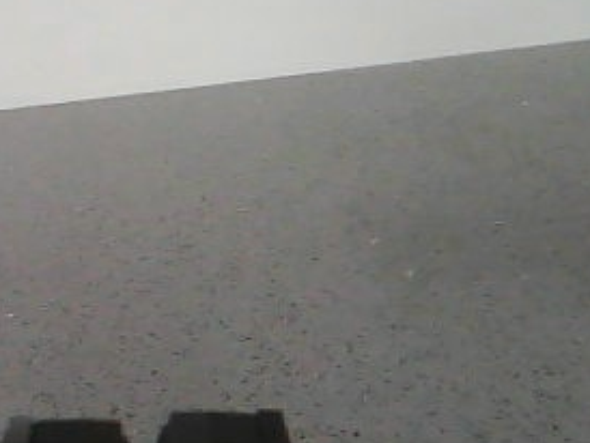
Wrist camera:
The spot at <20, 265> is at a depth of 0.46 metres.
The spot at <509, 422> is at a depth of 0.33 metres.
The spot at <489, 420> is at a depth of 0.34 metres.
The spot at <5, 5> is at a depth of 0.66 metres.
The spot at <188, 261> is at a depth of 0.45 metres.
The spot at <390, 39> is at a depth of 0.72 metres.
